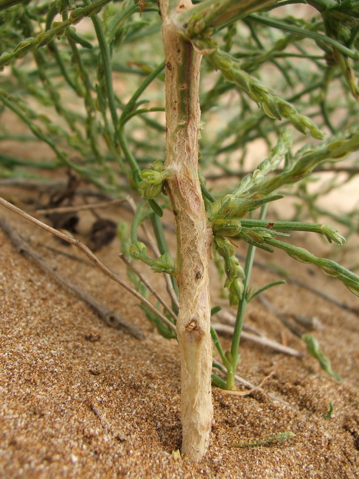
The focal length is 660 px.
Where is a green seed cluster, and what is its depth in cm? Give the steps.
Pixel: (263, 94)
Opposite edges: (210, 54), (321, 139)
Size in pixels = √((321 − 210)² + (139 − 54)²) = 140 px
Actual size ≈ 3.6 cm
Depth = focal length × actual size ÷ size in pixels = 660 × 3.6 ÷ 140 = 17.0 cm
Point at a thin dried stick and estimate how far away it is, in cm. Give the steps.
Pixel: (82, 207)
Opposite edges: (36, 212), (126, 200)
Size in pixels = √((126 − 36)² + (212 − 200)²) = 91 px
Actual size ≈ 3.4 cm
Depth = focal length × actual size ÷ size in pixels = 660 × 3.4 ÷ 91 = 24.7 cm
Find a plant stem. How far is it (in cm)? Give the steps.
Pixel: (242, 311)
Opposite edges: (229, 389), (263, 205)
Size in pixels = √((263 − 229)² + (389 − 205)²) = 187 px
Actual size ≈ 5.7 cm
Depth = focal length × actual size ÷ size in pixels = 660 × 5.7 ÷ 187 = 20.1 cm
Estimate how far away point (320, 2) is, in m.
0.193
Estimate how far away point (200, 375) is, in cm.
17.3
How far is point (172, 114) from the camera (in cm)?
17.0
